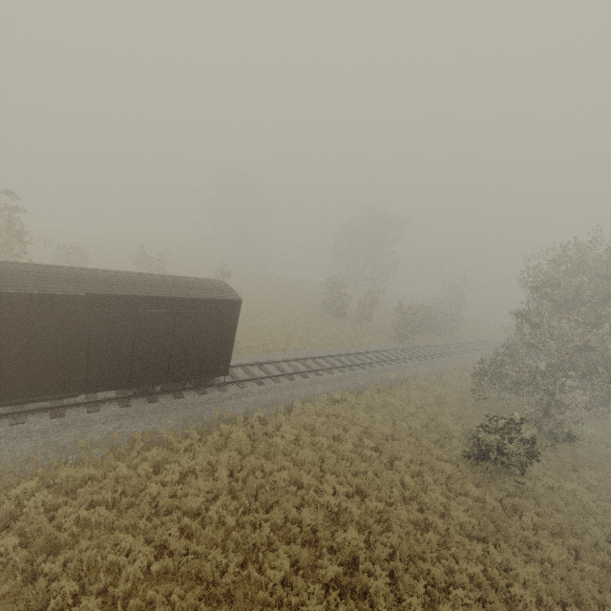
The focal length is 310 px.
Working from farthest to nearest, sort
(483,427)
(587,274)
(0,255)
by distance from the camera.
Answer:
(0,255) → (587,274) → (483,427)

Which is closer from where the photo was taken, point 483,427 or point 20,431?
point 20,431

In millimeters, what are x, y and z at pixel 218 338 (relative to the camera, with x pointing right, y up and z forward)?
(-3731, -1407, 13047)

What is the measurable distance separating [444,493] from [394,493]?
7.82 feet

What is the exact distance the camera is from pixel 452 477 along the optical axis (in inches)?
521

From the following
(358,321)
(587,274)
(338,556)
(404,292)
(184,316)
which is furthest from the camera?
(404,292)

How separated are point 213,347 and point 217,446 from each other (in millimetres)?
3906

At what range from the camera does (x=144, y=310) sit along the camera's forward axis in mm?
10844

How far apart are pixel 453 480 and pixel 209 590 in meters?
10.6

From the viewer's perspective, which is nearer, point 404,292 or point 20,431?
point 20,431

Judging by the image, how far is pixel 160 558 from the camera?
7926 mm

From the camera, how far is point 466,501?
40.2 ft

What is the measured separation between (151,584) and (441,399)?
1846 centimetres

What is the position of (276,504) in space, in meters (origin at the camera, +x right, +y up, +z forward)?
(-0.94, -6.40, 9.82)

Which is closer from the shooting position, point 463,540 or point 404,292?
point 463,540

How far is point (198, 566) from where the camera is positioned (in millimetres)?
7645

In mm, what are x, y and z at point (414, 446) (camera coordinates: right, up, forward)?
(5364, -6910, 14992)

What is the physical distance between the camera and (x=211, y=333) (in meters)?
12.8

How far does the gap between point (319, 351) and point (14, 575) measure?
17.9 metres

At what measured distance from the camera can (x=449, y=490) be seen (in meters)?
12.6

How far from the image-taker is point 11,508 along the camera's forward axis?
7.85 metres
